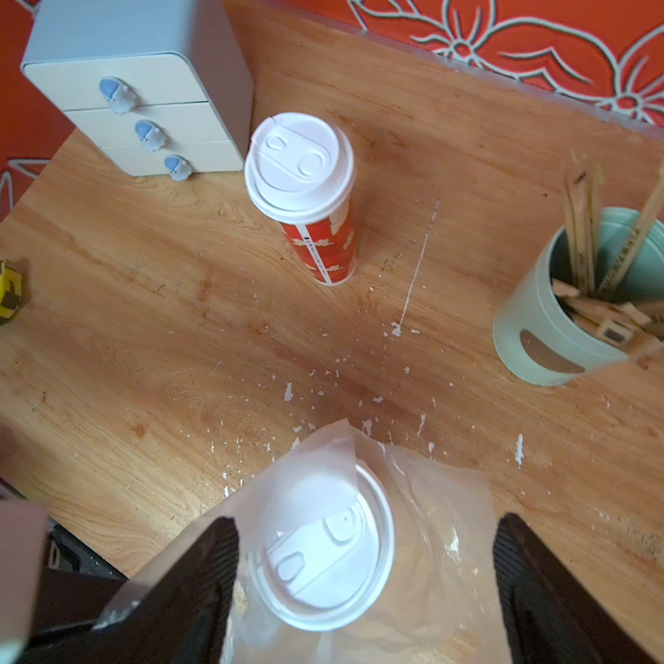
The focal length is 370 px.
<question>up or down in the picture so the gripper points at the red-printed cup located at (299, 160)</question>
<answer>up</answer>
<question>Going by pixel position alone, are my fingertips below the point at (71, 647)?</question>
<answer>no</answer>
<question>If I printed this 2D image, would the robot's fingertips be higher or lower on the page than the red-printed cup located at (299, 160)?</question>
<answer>lower</answer>
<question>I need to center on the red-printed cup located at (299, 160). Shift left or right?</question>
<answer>left</answer>
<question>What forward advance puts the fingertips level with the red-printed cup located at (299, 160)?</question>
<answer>25.1 cm</answer>
